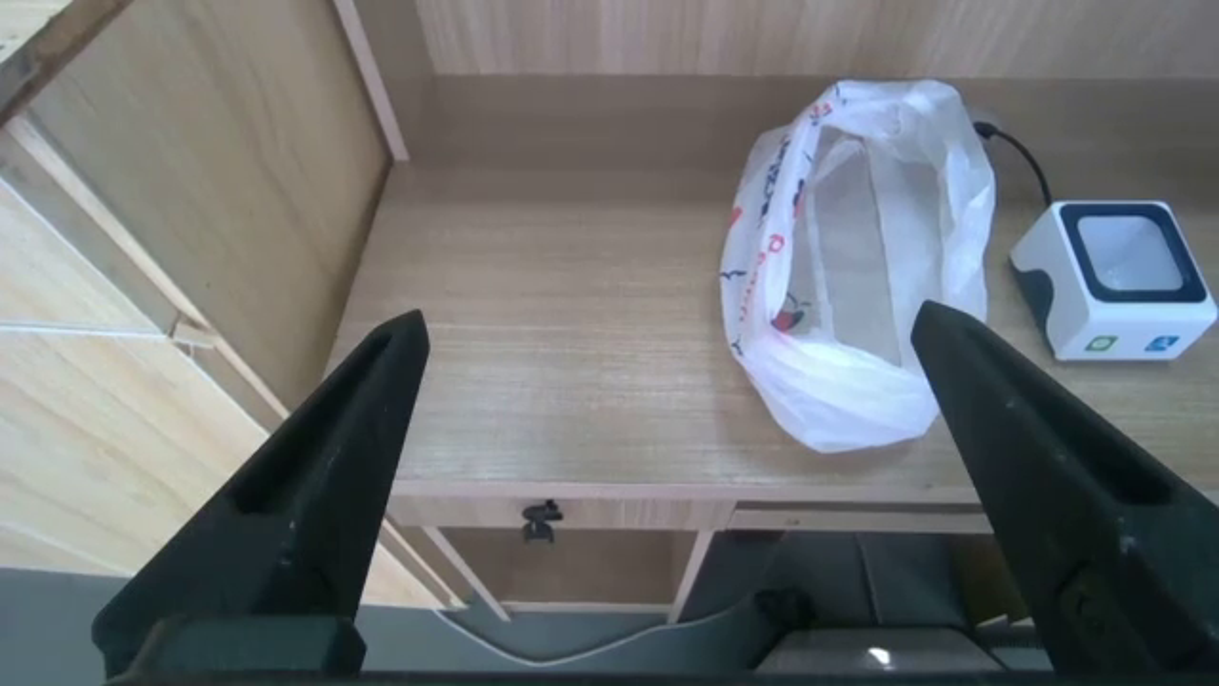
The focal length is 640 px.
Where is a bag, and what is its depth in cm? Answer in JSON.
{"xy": [865, 193], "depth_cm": 57.8}
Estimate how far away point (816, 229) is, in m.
0.56
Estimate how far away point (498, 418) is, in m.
0.46
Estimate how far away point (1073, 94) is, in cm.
67.5
